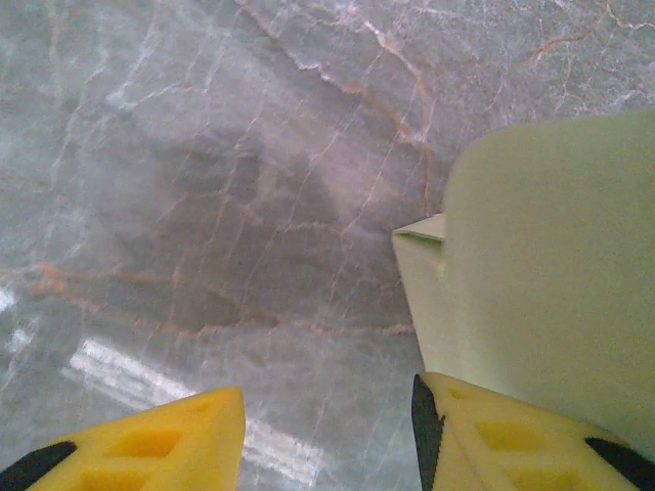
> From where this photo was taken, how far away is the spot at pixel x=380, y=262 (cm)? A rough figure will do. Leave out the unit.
14
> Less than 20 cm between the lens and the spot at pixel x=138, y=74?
yep
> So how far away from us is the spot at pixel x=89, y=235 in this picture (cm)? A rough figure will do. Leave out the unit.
12
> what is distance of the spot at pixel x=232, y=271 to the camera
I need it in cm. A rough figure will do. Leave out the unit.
13
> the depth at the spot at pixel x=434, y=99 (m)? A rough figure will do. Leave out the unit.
0.14
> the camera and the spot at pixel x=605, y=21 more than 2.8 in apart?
yep
